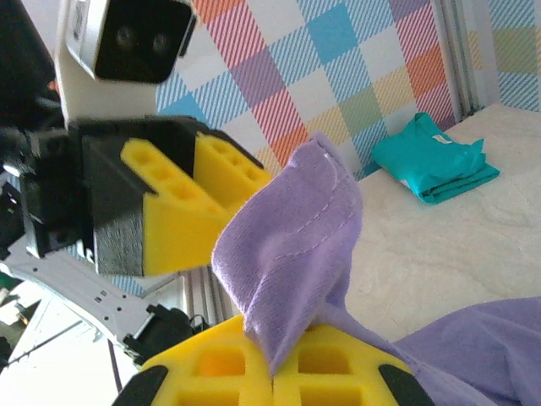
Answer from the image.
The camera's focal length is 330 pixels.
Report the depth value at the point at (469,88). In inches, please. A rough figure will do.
30
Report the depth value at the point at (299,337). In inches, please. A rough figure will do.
3
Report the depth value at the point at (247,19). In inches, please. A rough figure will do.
24
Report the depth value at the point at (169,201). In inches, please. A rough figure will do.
5
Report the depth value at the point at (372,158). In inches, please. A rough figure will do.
30
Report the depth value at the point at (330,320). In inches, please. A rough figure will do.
3
